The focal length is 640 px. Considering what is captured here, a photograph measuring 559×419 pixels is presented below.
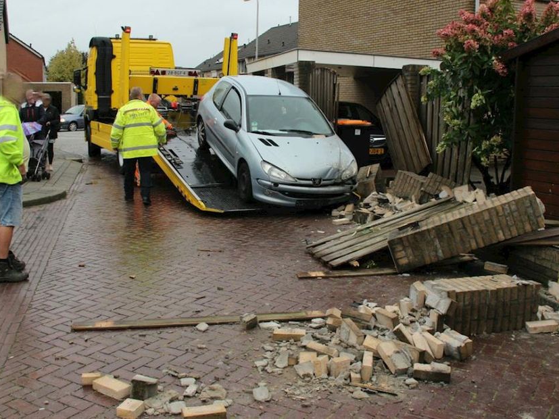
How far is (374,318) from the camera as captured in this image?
5.11 metres

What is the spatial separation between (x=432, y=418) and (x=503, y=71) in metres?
5.84

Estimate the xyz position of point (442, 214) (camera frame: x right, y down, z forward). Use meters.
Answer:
(1.87, 0.06, 7.30)

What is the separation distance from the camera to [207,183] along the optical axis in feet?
35.5

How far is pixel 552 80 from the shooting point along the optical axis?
7372 mm

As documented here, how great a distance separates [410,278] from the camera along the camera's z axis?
21.7 ft

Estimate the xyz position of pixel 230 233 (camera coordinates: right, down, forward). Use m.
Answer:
(-0.66, 0.33, 8.74)

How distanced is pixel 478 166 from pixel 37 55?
56.5 meters

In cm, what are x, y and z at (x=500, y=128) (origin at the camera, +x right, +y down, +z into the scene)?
(314, -116, 904)

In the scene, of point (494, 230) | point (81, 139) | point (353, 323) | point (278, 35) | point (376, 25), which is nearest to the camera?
point (353, 323)

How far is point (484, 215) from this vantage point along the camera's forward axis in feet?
20.7

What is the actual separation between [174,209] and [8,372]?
6.24 metres

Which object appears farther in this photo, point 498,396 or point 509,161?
point 509,161

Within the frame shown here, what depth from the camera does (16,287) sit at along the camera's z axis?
20.4 feet

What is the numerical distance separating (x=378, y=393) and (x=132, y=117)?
297 inches

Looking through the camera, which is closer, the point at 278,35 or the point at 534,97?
the point at 534,97

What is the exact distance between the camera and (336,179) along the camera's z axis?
387 inches

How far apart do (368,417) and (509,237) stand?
10.4 ft

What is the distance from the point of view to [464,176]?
9880mm

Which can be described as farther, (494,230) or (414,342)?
(494,230)

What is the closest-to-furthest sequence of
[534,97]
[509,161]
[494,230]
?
[494,230] < [534,97] < [509,161]

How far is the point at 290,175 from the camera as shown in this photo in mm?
9499

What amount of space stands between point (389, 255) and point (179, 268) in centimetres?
235
